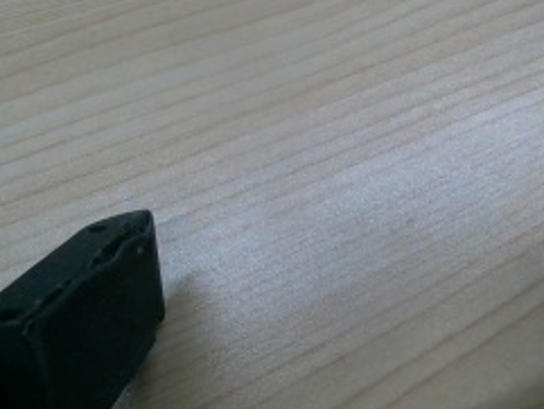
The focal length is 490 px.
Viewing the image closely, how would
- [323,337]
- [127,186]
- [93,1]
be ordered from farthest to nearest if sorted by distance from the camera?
[93,1], [127,186], [323,337]

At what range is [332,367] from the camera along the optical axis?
0.313ft

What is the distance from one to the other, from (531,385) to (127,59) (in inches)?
4.93

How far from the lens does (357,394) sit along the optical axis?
93 mm

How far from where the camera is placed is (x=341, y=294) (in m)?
0.102

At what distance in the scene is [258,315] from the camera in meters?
0.102

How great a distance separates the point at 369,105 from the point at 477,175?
0.032 metres

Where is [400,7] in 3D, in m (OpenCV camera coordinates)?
(0.037, -0.057, 0.138)

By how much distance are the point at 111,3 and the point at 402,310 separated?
120 millimetres

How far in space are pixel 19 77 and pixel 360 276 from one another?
10.5 cm

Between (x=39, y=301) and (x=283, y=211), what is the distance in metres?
0.058

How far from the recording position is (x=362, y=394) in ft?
0.303

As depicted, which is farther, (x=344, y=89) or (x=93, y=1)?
(x=93, y=1)

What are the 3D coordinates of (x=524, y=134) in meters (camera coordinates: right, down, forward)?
(0.062, -0.017, 0.114)

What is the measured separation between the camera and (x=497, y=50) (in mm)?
127

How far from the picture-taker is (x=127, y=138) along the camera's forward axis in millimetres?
126

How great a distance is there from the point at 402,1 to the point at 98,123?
91mm

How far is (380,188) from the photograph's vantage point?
4.41 inches

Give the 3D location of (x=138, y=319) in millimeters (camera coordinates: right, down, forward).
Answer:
(-22, 19, 84)

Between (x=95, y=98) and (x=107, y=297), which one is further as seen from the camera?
(x=95, y=98)

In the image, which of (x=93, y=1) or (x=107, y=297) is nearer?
(x=107, y=297)

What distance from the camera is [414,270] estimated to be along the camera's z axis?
0.335 ft

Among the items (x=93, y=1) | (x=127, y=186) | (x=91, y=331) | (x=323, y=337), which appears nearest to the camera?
(x=91, y=331)
